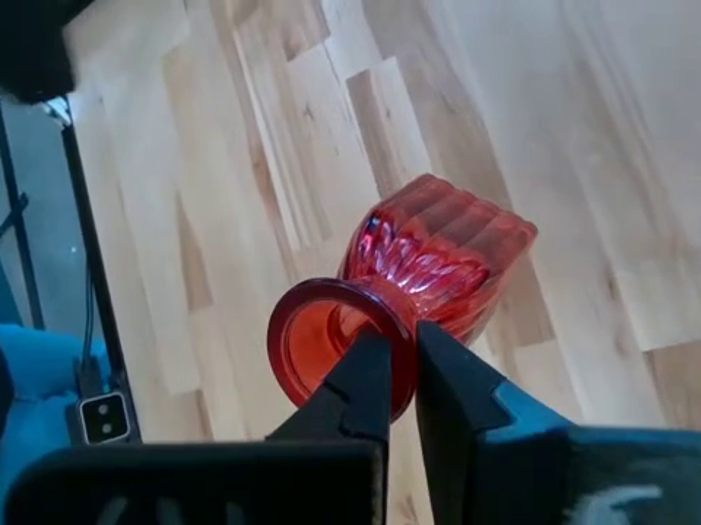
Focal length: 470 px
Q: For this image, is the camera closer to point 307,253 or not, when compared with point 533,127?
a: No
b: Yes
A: a
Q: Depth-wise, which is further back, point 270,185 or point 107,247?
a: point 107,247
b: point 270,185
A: a
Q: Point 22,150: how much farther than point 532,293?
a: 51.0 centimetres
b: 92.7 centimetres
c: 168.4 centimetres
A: c
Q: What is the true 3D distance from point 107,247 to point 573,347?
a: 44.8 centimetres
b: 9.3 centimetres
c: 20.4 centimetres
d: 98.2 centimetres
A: a
